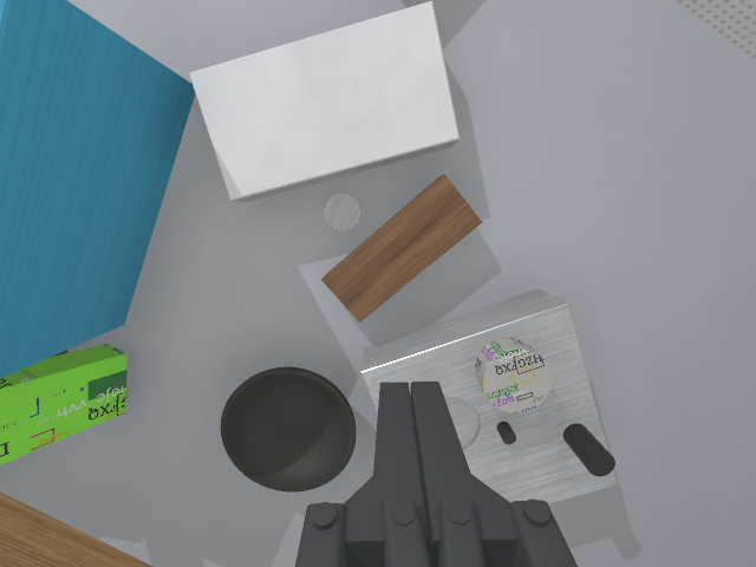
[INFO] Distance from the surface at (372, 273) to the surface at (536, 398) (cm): 11
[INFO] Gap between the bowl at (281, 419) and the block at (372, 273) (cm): 4
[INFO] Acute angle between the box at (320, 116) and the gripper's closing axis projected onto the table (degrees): 14
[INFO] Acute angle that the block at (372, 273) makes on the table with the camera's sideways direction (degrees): 40
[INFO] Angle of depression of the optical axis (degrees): 79
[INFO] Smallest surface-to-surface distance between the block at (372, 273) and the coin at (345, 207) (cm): 1
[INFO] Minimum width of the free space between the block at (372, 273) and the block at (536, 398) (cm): 2
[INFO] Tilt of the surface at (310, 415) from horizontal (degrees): 0
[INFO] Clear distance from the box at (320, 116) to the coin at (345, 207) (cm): 1
